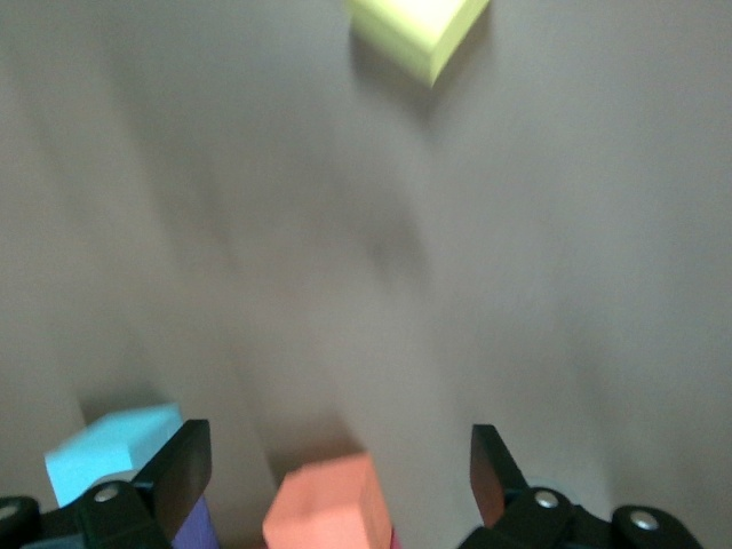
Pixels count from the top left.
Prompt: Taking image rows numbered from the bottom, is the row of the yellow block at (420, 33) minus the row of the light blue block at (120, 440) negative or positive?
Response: Positive.

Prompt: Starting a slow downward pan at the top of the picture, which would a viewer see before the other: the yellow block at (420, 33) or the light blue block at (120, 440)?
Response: The yellow block.

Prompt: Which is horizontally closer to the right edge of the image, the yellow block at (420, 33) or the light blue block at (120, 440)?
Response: The yellow block.

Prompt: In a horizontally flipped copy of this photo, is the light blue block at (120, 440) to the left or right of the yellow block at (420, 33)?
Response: Right.

